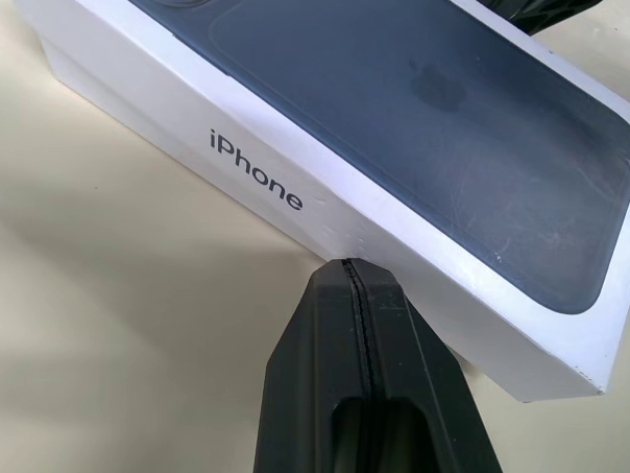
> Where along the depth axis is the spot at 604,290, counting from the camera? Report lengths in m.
About 0.089 m
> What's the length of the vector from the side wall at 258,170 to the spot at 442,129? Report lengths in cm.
About 4.5 cm
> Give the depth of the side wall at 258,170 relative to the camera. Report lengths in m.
About 0.090 m
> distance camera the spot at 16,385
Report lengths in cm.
About 8.9 cm
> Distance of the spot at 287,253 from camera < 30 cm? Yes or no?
Yes
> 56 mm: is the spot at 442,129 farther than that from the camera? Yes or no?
Yes
